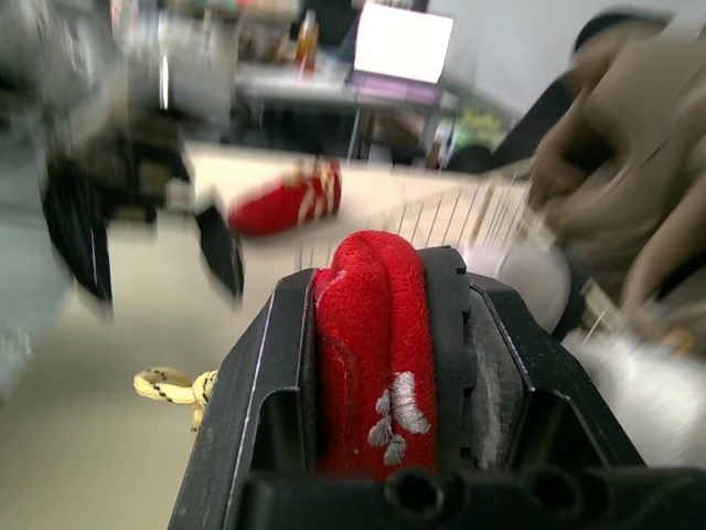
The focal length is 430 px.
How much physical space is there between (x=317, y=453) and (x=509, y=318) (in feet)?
0.13

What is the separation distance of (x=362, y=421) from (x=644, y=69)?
19.2 cm

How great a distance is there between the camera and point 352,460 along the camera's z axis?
6.8 centimetres

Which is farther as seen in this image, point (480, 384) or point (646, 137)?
point (646, 137)

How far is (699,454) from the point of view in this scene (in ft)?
0.33

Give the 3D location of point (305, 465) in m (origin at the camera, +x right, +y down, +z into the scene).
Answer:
(-0.007, 0.030, 0.064)

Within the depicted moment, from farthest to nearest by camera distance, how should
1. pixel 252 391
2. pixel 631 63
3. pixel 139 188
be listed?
pixel 139 188
pixel 631 63
pixel 252 391

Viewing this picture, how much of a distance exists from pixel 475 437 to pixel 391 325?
23 mm

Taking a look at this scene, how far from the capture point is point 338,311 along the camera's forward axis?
7.0 centimetres

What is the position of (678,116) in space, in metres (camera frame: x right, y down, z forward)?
(0.134, -0.061, 0.175)

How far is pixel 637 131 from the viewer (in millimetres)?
182

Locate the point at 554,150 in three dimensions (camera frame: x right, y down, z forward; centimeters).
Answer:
(11.2, -6.3, 23.7)

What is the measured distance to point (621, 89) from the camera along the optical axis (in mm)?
180

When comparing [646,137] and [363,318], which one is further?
[646,137]

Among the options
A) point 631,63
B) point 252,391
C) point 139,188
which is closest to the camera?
point 252,391

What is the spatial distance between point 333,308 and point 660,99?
183 millimetres

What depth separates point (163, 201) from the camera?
26.0cm

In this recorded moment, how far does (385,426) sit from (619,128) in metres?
0.18

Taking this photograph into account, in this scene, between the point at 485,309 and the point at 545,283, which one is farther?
the point at 545,283

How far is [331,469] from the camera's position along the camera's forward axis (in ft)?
0.23

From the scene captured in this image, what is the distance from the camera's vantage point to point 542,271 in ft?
0.67

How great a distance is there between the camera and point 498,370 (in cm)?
6.7

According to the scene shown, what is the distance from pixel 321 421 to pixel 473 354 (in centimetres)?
2.8
